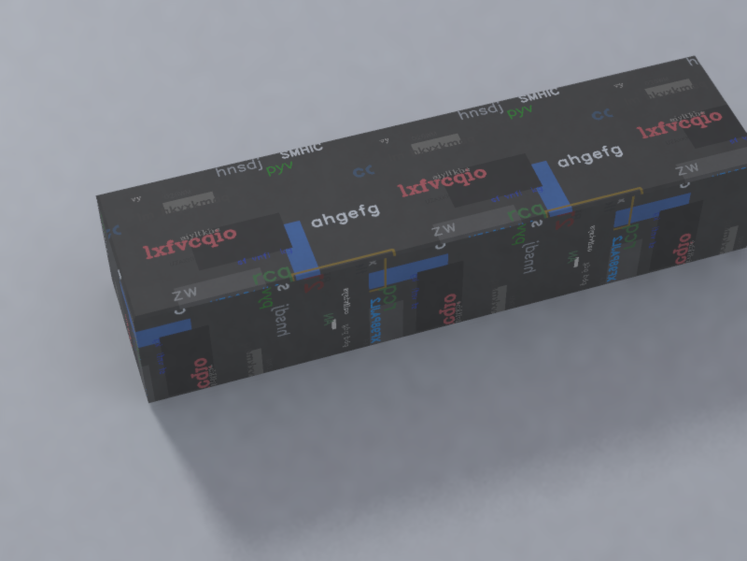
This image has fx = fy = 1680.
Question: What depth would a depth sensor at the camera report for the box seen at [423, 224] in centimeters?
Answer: The depth is 45.0 centimeters.

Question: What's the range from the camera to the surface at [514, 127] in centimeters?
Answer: 47.4 centimeters, roughly.

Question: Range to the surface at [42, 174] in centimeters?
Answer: I'd say 51.5 centimeters.

